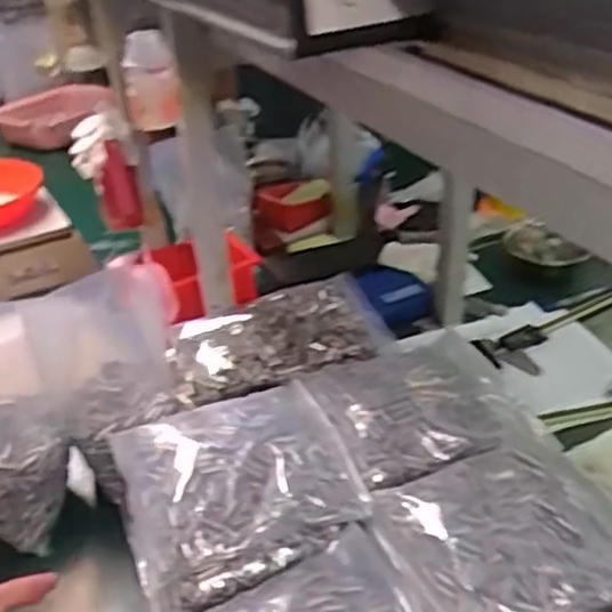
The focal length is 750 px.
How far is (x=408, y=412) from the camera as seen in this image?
66.6 centimetres

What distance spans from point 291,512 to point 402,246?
59.6 cm

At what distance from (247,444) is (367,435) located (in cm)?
10.5

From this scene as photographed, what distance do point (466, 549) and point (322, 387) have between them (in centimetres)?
23.2

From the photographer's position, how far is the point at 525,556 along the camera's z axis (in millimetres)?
530

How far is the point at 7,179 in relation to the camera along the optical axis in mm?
1105

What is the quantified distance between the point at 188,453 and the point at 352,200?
28.37 inches

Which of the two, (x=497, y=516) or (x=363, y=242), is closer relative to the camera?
(x=497, y=516)

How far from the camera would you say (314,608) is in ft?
1.838

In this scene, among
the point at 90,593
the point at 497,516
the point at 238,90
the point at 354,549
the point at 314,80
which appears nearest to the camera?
the point at 314,80

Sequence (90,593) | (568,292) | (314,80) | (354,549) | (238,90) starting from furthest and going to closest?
(238,90) → (568,292) → (90,593) → (354,549) → (314,80)

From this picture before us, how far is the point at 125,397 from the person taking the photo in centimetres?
75.7

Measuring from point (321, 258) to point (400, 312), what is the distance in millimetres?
174

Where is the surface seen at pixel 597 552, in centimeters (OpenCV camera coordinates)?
(21.9, 18.4, 55.3)

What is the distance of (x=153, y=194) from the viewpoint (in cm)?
105.2

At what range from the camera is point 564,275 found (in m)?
1.097

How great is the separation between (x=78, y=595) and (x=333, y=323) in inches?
14.49

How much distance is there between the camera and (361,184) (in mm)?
1294

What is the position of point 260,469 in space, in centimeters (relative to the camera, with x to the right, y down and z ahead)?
(-3.7, 13.6, 61.7)

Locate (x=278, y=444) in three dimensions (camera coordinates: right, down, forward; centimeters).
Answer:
(-2.4, 11.9, 63.6)

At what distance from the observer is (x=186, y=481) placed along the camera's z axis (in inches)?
23.93

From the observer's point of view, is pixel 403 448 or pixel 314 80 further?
pixel 403 448

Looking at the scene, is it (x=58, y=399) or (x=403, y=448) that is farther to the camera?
(x=58, y=399)
